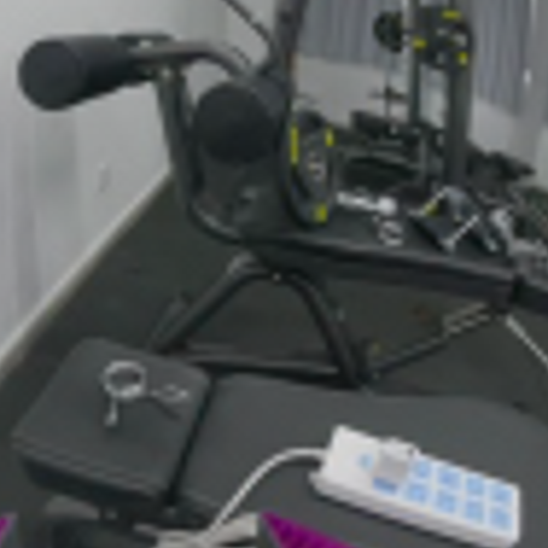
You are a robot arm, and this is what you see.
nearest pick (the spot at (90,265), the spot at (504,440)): spot at (504,440)
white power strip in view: yes
